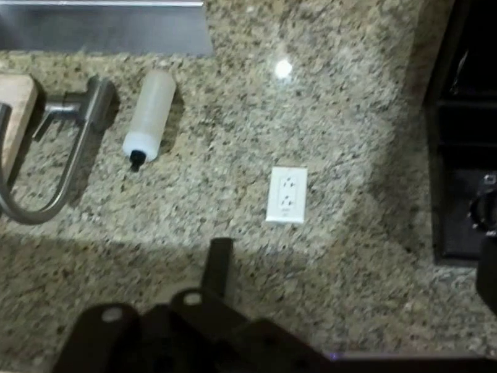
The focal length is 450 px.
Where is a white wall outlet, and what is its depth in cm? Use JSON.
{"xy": [288, 177], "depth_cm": 85.1}
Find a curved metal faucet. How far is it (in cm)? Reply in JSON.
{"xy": [85, 107], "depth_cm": 88.9}
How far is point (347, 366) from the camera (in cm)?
9.0
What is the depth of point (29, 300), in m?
0.782
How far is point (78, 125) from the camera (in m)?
0.910
